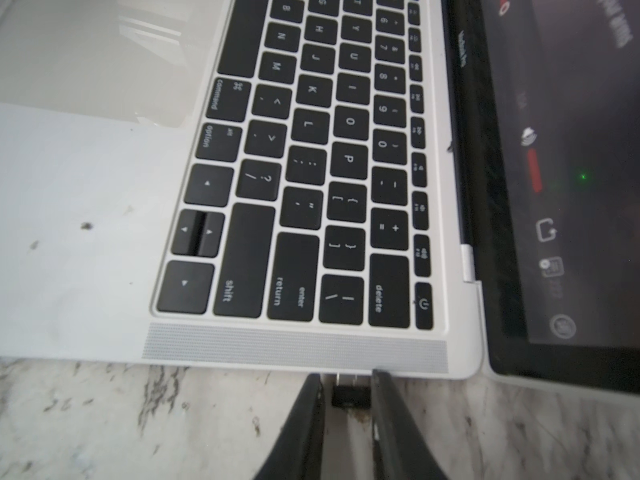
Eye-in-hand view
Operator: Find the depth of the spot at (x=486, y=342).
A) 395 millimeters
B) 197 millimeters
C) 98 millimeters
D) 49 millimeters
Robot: C)
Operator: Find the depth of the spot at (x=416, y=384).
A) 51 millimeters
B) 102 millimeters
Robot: B)
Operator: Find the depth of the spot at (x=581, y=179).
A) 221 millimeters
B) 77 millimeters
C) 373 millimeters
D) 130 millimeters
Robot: B)
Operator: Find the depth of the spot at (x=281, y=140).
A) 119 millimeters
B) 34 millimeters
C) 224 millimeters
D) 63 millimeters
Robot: A)
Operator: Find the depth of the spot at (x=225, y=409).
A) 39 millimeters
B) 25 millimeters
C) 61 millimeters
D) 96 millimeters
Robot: D)
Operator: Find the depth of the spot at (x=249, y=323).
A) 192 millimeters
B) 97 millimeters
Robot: B)
